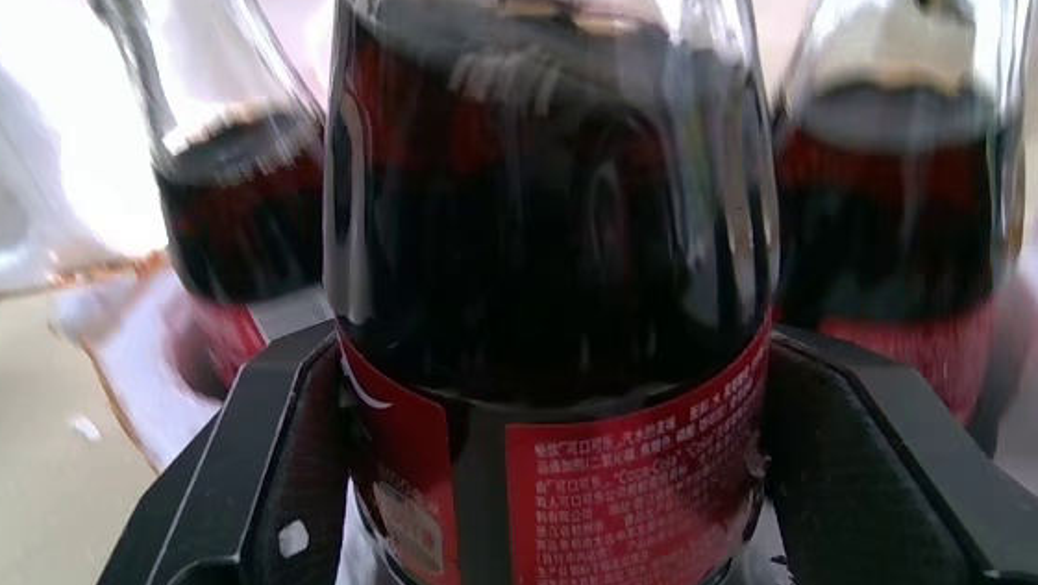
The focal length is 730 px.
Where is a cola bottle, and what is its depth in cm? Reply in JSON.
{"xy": [550, 200], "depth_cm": 6.3}
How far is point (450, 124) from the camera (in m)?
0.065
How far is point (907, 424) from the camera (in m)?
0.065
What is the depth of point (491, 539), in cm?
7.2
